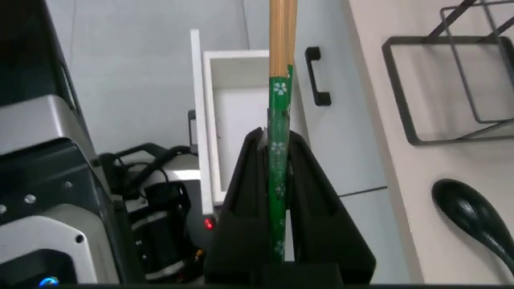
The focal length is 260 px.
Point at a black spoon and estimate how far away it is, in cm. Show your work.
Pixel: (474, 217)
Opposite edges: (469, 234), (493, 207)
Span in the image = sqrt((493 - 469)^2 + (234 - 207)^2) = 36 px
True span ≈ 3.2 cm
Depth = focal length * true span / span in the image = 260 * 3.2 / 36 = 23.1 cm
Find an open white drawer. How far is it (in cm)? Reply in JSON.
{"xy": [241, 104], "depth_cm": 68.8}
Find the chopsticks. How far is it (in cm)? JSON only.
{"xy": [281, 40], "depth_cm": 9.1}
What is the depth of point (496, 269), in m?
0.230
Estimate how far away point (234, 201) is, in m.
0.085
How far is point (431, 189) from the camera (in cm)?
24.3
